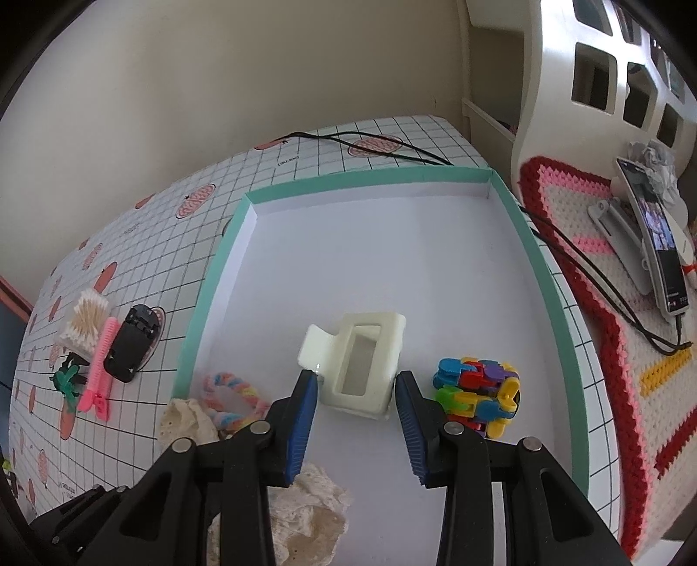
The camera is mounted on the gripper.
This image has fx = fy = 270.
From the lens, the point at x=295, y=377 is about 15.6 centimetres away.
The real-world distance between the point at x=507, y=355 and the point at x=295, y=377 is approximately 12.9 centimetres.
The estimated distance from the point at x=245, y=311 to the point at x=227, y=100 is 43.3 centimetres.
